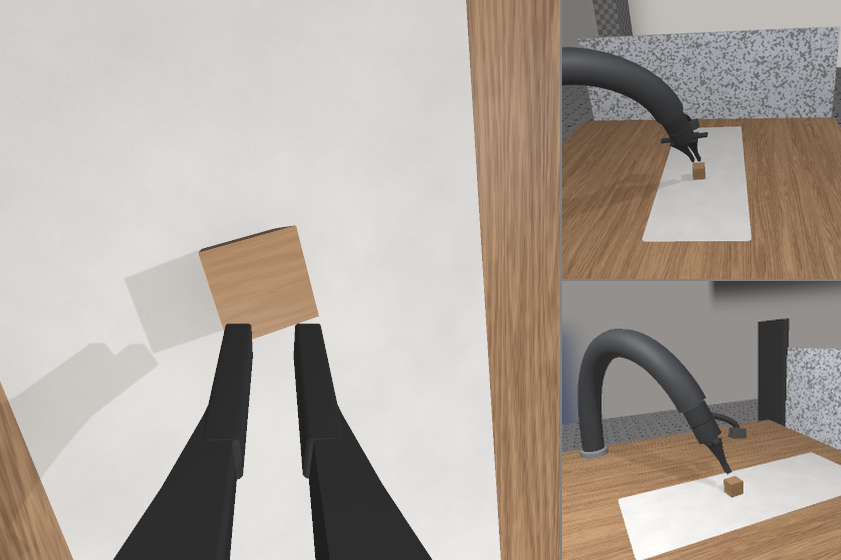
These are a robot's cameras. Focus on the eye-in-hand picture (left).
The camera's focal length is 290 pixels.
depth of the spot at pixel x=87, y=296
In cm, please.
I'd estimate 11.7 centimetres.
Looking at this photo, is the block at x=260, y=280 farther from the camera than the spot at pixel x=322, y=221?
No.
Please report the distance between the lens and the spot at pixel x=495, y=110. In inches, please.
It's roughly 5.8 inches from the lens.
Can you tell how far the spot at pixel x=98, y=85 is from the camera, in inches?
It's about 4.2 inches away.
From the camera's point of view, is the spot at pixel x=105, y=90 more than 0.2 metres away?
No.
